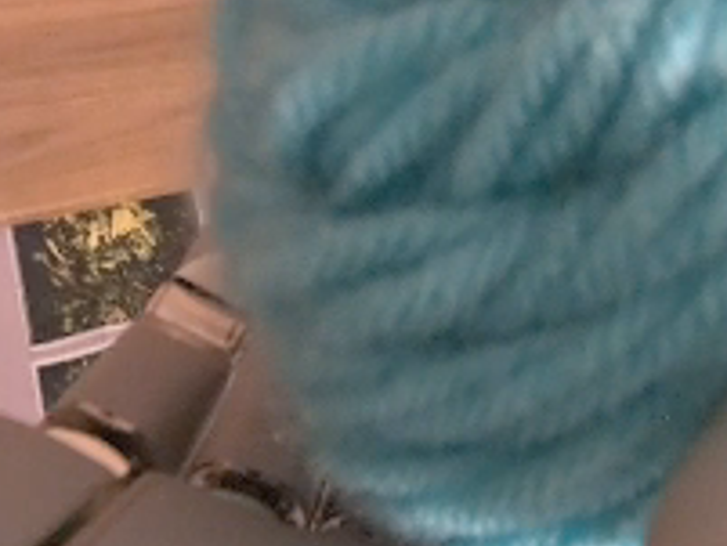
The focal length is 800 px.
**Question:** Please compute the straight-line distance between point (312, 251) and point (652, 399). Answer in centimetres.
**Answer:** 3.1

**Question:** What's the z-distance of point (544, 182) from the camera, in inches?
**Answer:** 2.5

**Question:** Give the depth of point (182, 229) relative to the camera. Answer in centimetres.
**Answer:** 54.8

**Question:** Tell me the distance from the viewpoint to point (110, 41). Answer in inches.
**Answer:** 16.1

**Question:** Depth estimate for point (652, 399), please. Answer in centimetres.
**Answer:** 6.1

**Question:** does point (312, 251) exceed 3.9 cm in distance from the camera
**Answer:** Yes

